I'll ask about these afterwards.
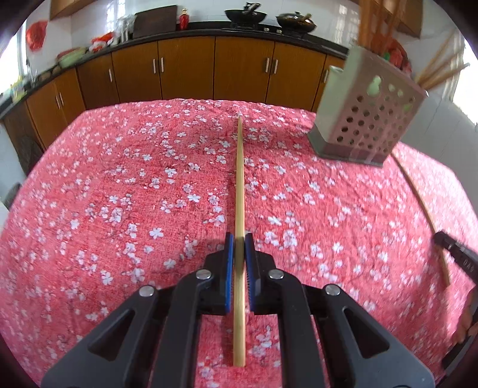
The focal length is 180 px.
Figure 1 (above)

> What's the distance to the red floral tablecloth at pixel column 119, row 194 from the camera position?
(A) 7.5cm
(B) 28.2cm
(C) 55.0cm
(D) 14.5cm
D
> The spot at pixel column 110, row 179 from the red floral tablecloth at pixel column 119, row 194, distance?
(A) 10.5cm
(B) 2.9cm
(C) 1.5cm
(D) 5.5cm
B
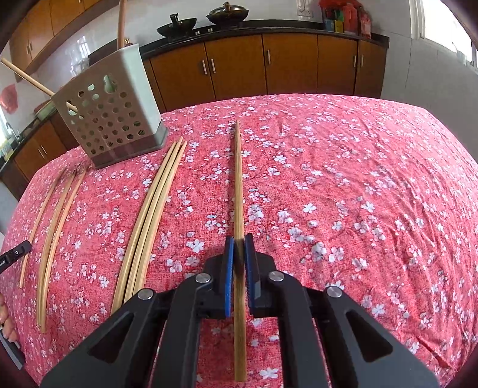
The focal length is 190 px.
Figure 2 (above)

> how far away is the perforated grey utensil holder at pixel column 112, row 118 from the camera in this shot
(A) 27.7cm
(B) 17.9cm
B
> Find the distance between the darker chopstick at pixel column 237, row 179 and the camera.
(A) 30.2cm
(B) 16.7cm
B
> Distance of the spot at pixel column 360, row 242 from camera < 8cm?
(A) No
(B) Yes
A
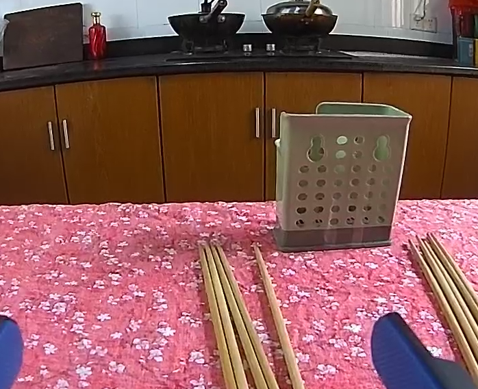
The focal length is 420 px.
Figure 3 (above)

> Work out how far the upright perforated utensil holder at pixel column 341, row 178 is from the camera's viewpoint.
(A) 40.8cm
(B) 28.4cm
A
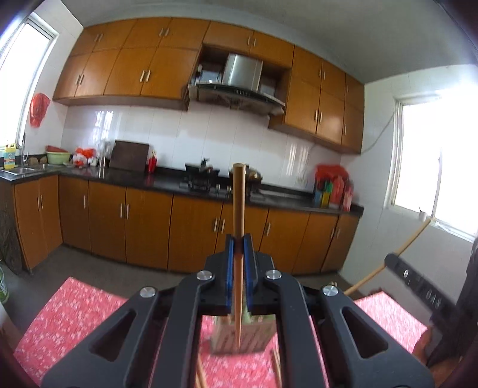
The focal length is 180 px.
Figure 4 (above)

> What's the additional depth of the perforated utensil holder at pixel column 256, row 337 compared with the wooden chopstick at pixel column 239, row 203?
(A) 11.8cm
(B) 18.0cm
B
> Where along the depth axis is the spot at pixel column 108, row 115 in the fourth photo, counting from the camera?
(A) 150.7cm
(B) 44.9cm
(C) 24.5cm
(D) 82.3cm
A
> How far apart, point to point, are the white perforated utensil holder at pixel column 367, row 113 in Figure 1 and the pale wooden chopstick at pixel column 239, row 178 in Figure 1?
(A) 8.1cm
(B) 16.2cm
B
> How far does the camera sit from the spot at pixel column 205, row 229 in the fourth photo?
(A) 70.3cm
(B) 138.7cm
B
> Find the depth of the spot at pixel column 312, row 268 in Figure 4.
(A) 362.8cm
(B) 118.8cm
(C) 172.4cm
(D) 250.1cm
C
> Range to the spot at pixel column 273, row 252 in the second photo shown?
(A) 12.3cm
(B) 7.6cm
A
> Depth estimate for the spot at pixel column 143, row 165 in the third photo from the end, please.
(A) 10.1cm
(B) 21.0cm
B
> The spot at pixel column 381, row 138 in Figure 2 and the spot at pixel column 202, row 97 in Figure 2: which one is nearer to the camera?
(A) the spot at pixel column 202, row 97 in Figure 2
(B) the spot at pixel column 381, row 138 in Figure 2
B
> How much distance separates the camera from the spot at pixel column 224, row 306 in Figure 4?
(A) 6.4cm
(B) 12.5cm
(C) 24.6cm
A
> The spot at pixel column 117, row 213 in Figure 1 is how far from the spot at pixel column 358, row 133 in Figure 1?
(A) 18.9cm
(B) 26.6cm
B
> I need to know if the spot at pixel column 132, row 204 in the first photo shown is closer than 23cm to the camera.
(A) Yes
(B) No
A
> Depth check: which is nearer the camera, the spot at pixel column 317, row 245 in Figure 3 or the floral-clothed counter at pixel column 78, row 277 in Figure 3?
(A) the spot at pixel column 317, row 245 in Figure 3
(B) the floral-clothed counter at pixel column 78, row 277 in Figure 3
B
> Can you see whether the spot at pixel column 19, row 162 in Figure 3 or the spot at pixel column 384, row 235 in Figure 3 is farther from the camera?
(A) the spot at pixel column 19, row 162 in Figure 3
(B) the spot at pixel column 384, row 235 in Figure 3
A
